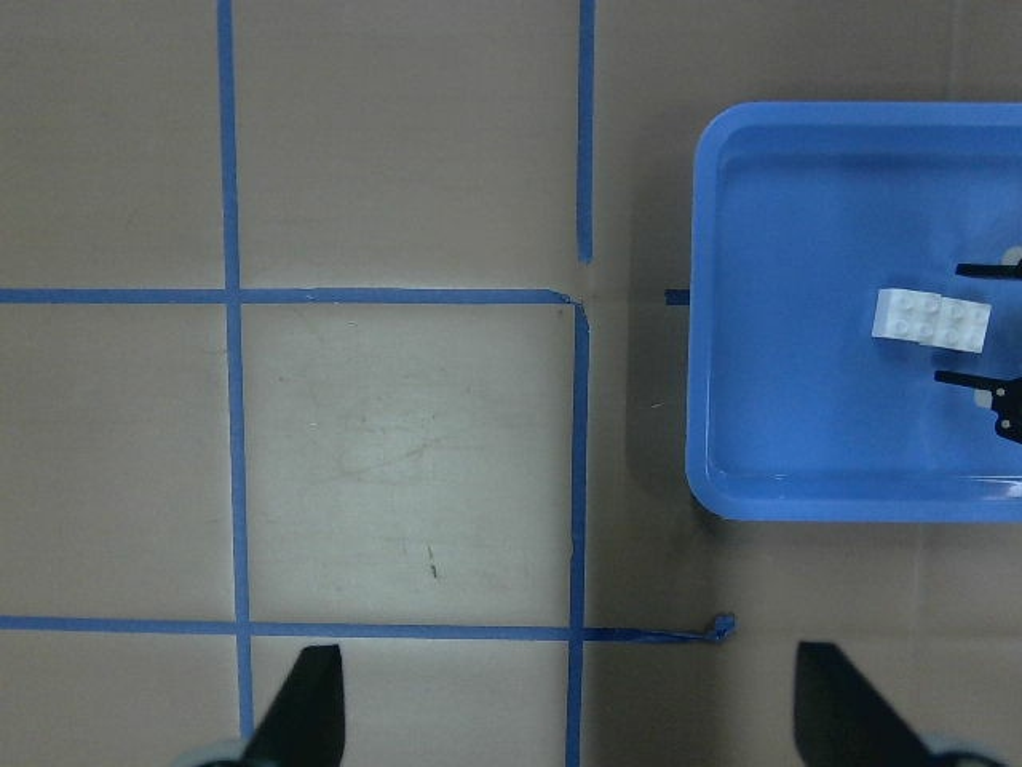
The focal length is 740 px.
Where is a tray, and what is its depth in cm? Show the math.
Location: (765, 318)
Endpoints: (853, 103), (853, 521)
Apparent span = 521 − 103 = 418 px
True span ≈ 26.5 cm
Depth = focal length × true span / apparent span = 740 × 26.5 / 418 = 46.9 cm
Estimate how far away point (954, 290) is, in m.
0.497
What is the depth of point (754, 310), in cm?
50.2
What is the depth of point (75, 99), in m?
0.501
